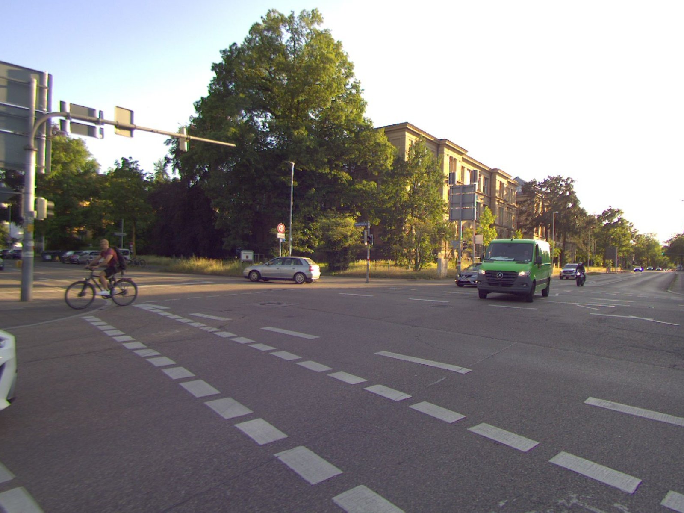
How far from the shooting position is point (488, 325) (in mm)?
9069

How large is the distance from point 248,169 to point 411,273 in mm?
17964

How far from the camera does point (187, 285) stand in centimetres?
1738

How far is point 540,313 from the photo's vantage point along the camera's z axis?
34.8 ft

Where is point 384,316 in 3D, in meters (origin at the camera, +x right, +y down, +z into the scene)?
(1.05, 1.38, 10.11)

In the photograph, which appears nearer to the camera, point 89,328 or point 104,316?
point 89,328

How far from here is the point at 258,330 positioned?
8.01 m

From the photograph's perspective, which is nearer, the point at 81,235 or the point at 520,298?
the point at 520,298

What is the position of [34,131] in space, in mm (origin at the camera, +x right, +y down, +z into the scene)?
(-9001, -3548, 13034)

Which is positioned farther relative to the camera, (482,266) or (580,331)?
(482,266)

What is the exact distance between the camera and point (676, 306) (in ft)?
43.8

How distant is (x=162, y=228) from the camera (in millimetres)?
59888

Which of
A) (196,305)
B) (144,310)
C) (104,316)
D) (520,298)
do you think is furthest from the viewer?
(520,298)

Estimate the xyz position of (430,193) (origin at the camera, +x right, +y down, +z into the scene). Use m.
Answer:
(7.92, -5.43, 37.26)

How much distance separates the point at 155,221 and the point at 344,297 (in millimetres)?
55533

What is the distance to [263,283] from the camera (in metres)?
18.6

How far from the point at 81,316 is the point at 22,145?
640cm

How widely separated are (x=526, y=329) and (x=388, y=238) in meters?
31.1

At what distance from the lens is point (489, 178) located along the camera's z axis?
6951cm

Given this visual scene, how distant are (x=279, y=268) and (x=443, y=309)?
12.5 meters

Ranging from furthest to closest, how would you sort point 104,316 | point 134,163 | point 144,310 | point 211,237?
point 211,237
point 134,163
point 144,310
point 104,316

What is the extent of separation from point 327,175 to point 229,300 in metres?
35.6

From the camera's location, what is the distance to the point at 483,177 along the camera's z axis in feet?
227
